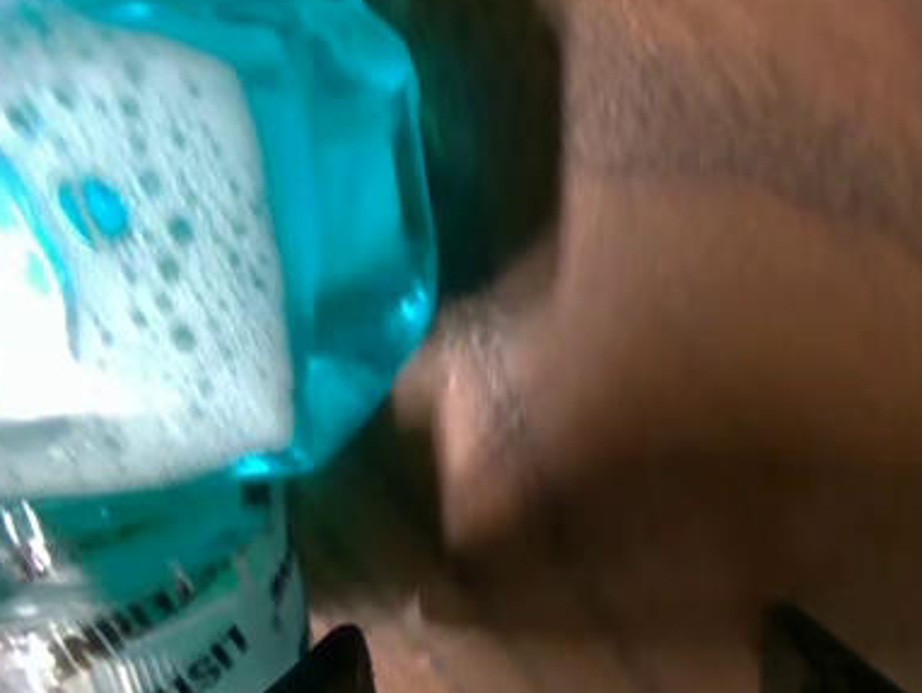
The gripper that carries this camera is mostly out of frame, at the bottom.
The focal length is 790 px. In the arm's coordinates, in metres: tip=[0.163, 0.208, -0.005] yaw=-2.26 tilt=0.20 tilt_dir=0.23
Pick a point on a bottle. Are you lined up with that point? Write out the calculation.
Bottle: pixel (102, 218)
Going straight down, the gripper lands at: (547, 641)
Error right in the picture ≈ -0.024 m
Error up in the picture ≈ 0.057 m
Picture right, in the arm's axes = (cos(yaw), sin(yaw)) = (cos(-2.26), sin(-2.26)) = (-0.636, -0.772)
Picture up, in the arm's axes = (-sin(yaw), cos(yaw)) = (0.772, -0.636)
Move = error right × picture right + error up × picture up = -0.024 × (-0.636, -0.772) + 0.057 × (0.772, -0.636) = (0.059, -0.018) m
Goal = tip + move = (0.163, 0.208) + (0.059, -0.018) = (0.222, 0.190) m
Distance to move = √(0.059² + (-0.018)²) = 0.062 m
Lined up (within 0.02 m)? 0.062 ≥ 0.02, so no
